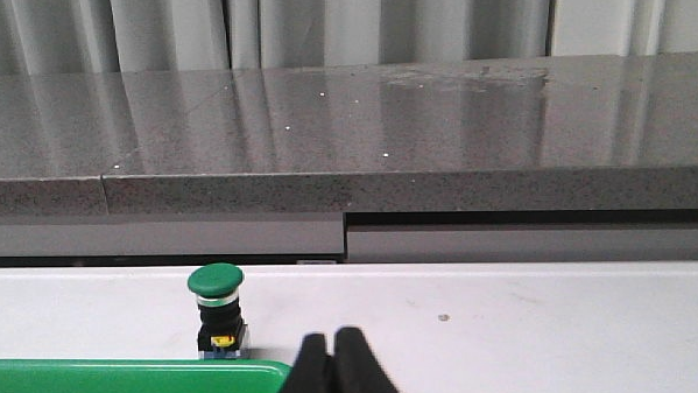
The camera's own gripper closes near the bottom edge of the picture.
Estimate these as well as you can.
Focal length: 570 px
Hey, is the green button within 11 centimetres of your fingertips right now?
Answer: no
